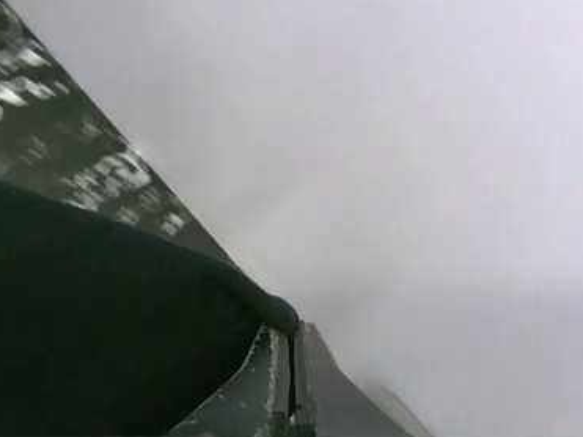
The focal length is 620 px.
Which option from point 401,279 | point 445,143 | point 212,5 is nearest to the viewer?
point 445,143

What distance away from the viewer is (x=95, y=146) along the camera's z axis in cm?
69.7

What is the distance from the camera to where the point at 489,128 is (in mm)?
484

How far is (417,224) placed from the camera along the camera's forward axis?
0.572 m

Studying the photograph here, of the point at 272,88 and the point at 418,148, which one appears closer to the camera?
the point at 418,148

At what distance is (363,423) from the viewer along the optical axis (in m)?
0.085

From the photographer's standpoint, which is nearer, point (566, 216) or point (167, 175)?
point (566, 216)

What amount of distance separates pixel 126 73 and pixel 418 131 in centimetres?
33.0

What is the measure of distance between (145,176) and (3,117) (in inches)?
6.26

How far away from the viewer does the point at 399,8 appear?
0.472 meters

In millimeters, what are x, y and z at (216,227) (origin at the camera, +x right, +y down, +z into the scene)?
(-89, 11, 731)

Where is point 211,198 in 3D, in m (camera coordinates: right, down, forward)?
(-0.092, -0.022, 0.709)

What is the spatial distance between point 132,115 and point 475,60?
1.296 ft

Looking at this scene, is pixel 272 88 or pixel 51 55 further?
pixel 51 55

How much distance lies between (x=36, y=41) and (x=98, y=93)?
0.091 meters

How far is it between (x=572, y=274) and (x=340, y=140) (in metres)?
0.233

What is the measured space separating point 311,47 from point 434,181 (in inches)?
6.12

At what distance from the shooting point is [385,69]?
506mm

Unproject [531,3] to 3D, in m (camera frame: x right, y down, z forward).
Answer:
(0.163, -0.145, 0.422)

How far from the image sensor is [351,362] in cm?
74.0

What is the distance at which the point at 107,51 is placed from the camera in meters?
0.666

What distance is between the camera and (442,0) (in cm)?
45.2

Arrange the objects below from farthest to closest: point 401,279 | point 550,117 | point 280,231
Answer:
point 280,231, point 401,279, point 550,117
